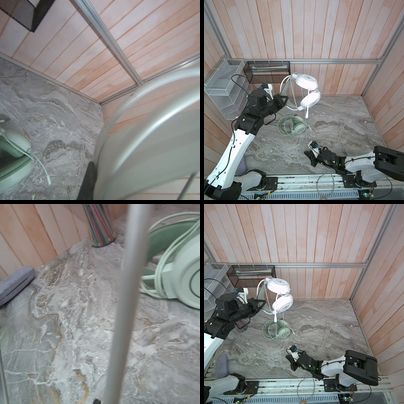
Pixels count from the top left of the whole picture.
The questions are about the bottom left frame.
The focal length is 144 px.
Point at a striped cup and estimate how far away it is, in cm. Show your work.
Pixel: (101, 220)
Endpoints: (88, 223), (108, 218)
Size in the image = sqrt((108 - 88)**2 + (223 - 218)**2) = 21 px
Physical size ~ 5.9 cm
Depth = focal length * physical size / size in the image = 144 * 5.9 / 21 = 40.5 cm
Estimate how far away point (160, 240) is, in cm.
29.5
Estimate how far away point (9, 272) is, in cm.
53.6
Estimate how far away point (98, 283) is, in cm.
33.0
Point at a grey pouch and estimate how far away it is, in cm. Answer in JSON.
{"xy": [10, 287], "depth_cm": 38.4}
